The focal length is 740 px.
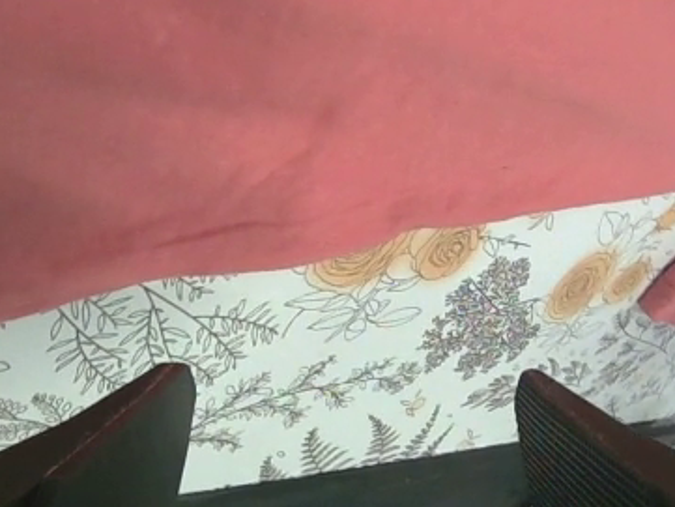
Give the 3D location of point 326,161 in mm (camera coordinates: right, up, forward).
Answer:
(-3, 23, 187)

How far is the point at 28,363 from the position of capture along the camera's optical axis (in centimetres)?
18.0

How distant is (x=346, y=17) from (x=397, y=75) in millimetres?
24

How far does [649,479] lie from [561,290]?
24.0cm

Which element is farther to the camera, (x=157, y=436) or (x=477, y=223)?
(x=477, y=223)

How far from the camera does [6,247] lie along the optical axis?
0.153 meters

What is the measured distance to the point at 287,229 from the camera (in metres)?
0.195

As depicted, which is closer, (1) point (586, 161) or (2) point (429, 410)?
(1) point (586, 161)

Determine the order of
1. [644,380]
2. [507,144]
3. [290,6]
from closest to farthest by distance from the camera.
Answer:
[290,6] → [507,144] → [644,380]

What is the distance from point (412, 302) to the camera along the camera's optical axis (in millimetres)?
258

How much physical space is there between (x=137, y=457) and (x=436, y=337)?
182 mm

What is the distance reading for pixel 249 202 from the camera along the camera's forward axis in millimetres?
183

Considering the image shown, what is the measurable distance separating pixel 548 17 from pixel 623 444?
0.139m

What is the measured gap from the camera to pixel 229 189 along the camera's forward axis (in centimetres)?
17.6

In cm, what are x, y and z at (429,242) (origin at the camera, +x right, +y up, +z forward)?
(3.0, 0.3, 24.1)

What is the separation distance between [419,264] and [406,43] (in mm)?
86

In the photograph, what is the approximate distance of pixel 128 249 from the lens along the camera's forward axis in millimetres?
170

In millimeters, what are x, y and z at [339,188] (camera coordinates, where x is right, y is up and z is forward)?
(1, 17, 195)

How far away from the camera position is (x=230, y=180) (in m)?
0.175

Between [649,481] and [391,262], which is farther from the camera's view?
[391,262]

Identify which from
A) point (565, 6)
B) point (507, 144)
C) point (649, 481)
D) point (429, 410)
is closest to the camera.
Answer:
point (649, 481)

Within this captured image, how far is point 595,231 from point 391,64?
0.155 metres

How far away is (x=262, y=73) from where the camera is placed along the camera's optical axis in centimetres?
16.1
